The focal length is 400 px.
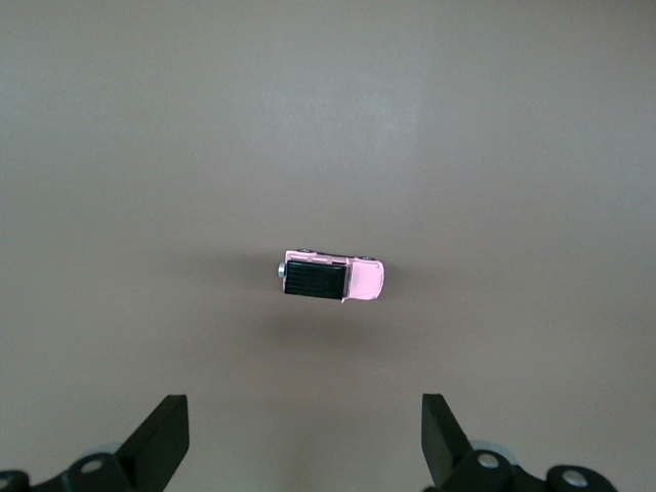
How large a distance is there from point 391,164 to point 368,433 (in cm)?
37.4

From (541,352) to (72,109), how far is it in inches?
26.95

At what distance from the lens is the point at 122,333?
1.764ft

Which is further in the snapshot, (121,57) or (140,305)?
(140,305)

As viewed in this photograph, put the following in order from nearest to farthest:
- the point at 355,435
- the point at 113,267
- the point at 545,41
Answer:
1. the point at 545,41
2. the point at 113,267
3. the point at 355,435

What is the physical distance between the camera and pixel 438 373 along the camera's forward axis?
1.790 ft

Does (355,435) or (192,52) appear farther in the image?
(355,435)

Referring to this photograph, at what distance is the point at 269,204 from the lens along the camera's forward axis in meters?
0.51

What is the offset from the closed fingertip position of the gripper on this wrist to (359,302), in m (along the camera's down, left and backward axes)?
(0.007, -0.048, -0.364)

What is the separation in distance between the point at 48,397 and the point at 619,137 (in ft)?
2.74

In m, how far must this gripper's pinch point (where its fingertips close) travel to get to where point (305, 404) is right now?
0.42

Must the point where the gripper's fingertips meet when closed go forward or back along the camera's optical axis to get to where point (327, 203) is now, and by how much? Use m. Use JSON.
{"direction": "forward", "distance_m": 0.341}

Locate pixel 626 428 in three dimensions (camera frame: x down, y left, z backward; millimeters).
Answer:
(253, -419, -559)

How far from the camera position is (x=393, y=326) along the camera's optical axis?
53.4 centimetres

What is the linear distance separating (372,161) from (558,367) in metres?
0.38

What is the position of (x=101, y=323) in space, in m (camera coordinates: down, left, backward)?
(0.099, 0.311, -0.535)

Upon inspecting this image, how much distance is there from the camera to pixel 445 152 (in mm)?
492

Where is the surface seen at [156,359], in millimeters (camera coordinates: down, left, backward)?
(150, 241, -544)

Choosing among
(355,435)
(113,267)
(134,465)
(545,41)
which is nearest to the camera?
(134,465)

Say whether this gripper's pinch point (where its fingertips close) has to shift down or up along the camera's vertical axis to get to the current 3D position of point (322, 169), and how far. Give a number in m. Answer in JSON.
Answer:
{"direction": "up", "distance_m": 0.163}

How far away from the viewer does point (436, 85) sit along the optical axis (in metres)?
0.48

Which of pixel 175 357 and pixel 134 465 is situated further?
pixel 175 357

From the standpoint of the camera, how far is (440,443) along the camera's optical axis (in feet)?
0.40

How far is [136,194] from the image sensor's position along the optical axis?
0.50m

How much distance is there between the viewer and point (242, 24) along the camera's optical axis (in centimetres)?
46.5

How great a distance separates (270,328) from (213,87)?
0.31 metres

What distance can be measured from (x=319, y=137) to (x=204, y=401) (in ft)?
1.29
